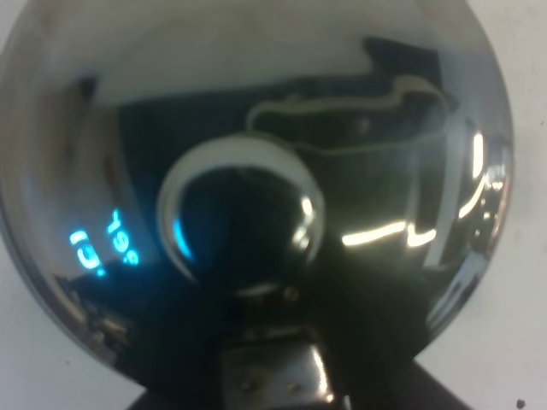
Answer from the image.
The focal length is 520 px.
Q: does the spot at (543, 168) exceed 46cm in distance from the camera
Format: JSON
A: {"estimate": false}
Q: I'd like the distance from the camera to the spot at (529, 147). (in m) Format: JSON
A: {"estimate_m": 0.195}
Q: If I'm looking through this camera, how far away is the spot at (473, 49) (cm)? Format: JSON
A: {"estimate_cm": 19.1}
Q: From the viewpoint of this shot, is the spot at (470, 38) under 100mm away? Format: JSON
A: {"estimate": false}
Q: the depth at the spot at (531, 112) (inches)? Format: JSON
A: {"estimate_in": 7.6}
